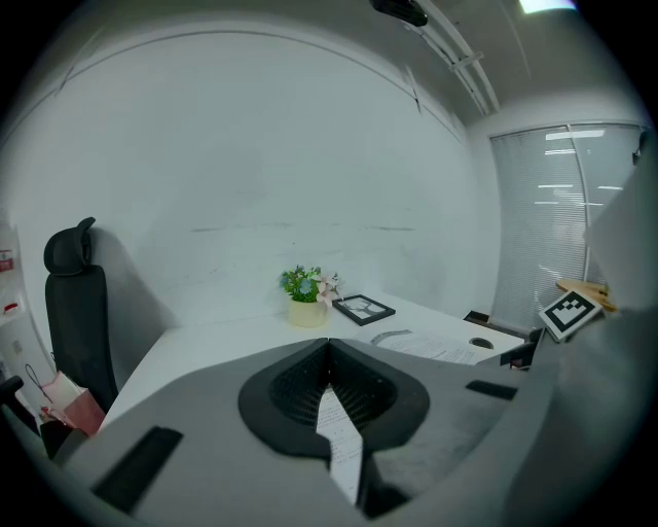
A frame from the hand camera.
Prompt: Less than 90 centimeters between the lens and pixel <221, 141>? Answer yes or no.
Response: yes

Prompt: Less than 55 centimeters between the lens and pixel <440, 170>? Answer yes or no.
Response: no

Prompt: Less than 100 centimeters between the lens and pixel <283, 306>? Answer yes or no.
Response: yes

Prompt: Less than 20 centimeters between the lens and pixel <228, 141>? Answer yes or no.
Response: no

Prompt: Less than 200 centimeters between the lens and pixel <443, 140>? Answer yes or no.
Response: yes

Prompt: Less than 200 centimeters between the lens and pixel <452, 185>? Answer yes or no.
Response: yes

